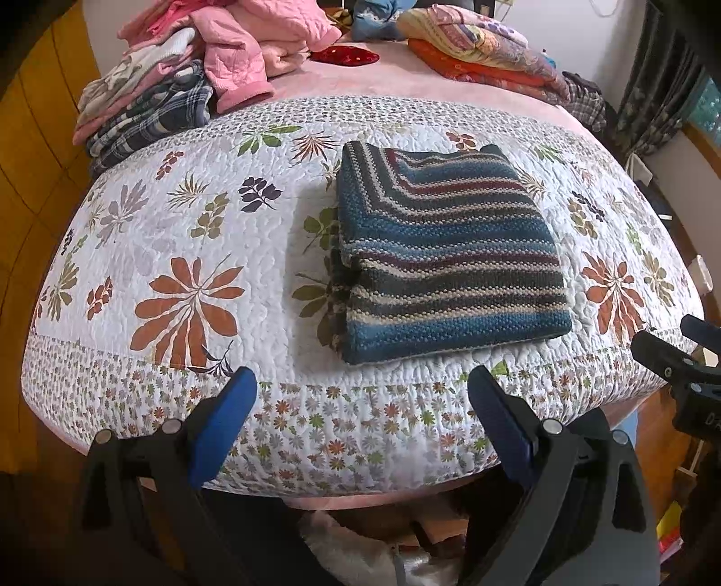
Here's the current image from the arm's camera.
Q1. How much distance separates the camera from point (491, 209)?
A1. 10.1 in.

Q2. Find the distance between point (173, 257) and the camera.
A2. 12.3 in.

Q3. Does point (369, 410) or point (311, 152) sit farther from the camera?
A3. Point (311, 152).

